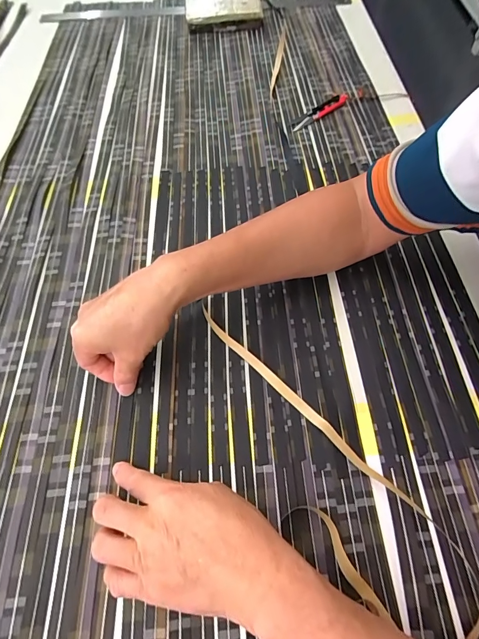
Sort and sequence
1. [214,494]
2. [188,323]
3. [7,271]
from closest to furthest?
[214,494], [188,323], [7,271]

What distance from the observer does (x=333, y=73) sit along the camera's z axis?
612mm

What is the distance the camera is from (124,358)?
0.30 meters

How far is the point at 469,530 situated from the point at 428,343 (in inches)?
6.48

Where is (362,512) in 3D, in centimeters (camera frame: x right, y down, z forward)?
(10.0, 15.7, 29.6)

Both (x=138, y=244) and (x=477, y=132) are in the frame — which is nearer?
(x=477, y=132)

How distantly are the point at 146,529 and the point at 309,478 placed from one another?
5.46 inches

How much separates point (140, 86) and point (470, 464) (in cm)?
69.4

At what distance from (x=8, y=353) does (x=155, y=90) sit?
481mm

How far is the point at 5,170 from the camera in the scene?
0.51m

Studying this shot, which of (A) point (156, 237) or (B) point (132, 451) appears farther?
(A) point (156, 237)

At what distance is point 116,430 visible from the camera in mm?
333

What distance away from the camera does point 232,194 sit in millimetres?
480

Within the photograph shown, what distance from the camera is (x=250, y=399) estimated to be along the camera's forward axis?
34.6cm

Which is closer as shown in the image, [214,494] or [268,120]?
[214,494]

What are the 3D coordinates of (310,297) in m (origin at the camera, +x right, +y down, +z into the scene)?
(0.077, -0.025, 0.400)

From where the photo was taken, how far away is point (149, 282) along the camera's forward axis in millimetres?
286

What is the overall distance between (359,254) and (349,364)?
0.378 feet

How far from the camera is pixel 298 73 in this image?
2.034ft

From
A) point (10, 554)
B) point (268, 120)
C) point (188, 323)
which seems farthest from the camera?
point (268, 120)

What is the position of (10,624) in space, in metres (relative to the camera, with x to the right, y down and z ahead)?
(-0.166, 0.221, 0.264)

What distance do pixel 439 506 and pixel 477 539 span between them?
33 millimetres

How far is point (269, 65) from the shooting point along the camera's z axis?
0.64m
